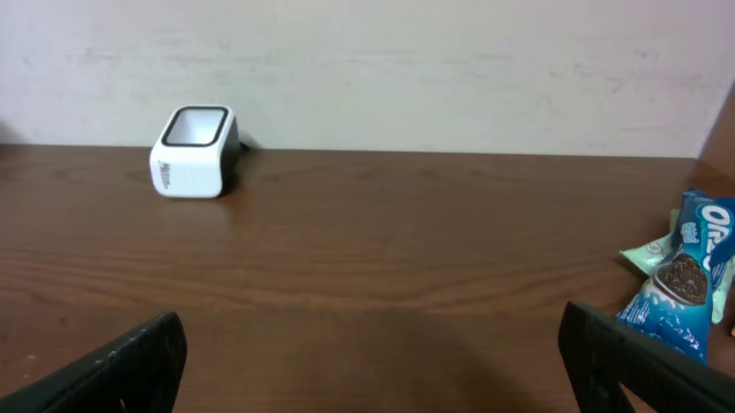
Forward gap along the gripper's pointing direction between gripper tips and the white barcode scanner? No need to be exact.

14 inches

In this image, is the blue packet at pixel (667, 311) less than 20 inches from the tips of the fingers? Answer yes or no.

yes

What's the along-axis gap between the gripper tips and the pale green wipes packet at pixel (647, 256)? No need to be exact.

9 inches

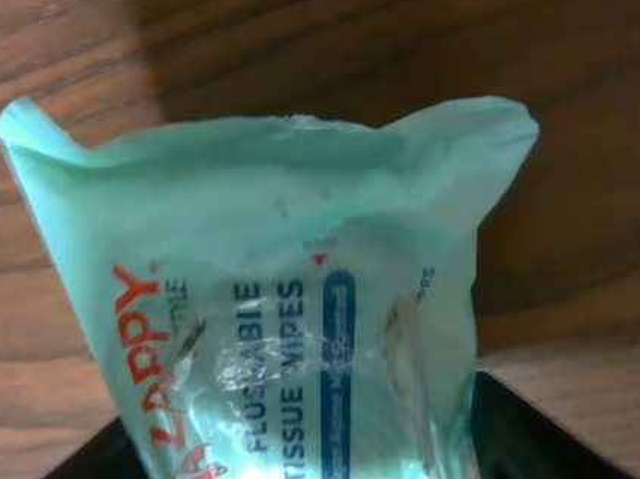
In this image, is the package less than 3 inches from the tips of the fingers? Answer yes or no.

yes

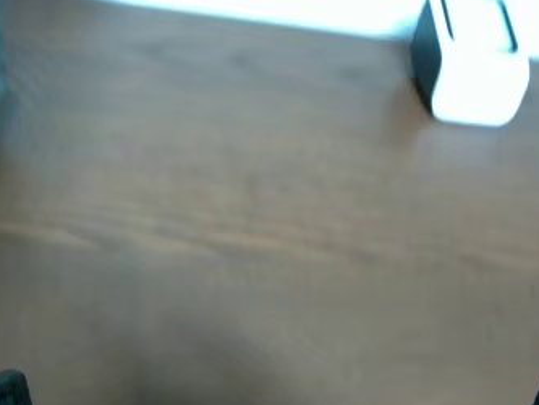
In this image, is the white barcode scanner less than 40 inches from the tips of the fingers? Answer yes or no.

yes

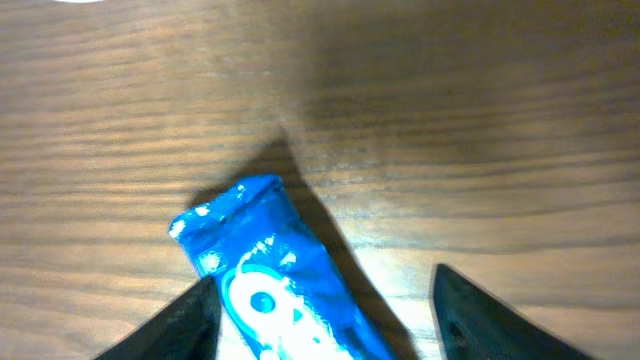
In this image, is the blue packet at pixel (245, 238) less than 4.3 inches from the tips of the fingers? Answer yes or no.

yes

